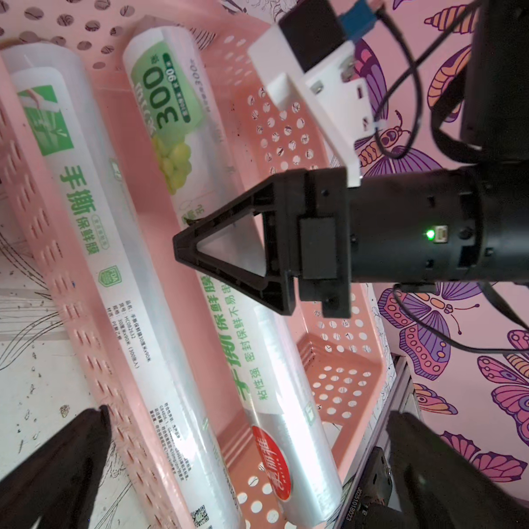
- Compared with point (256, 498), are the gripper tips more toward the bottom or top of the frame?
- The gripper tips are nearer the top of the frame than point (256, 498).
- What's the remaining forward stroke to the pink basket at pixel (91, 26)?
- Looks like 5.5 inches.
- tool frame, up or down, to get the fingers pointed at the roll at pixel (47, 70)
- You'd move up.
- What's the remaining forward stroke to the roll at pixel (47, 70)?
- Looks like 4.5 inches.
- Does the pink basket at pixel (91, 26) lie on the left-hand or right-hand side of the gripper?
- Left, I think.
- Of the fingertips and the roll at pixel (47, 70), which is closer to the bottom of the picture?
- The fingertips are closer to the bottom edge than the roll at pixel (47, 70).
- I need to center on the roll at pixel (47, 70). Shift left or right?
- Confirmed: left.
